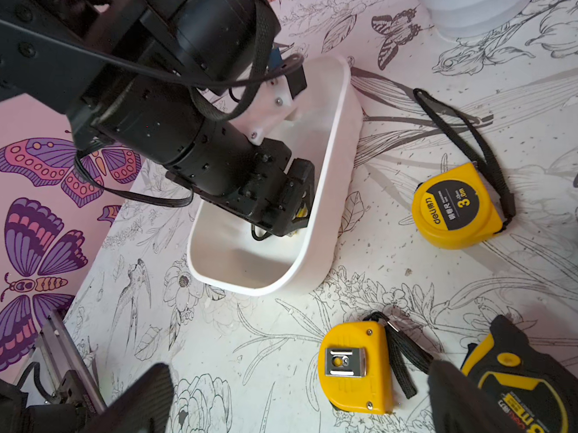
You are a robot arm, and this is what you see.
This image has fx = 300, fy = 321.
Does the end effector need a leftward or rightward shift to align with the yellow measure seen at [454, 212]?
Right
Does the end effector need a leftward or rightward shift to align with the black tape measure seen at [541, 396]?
Right
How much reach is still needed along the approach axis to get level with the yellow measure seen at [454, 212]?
13.4 cm
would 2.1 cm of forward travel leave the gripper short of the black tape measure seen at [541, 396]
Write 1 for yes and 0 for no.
1
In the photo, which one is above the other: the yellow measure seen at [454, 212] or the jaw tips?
The yellow measure seen at [454, 212]
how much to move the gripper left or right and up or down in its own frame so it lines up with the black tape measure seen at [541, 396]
12.4 cm to the right / 5.9 cm down
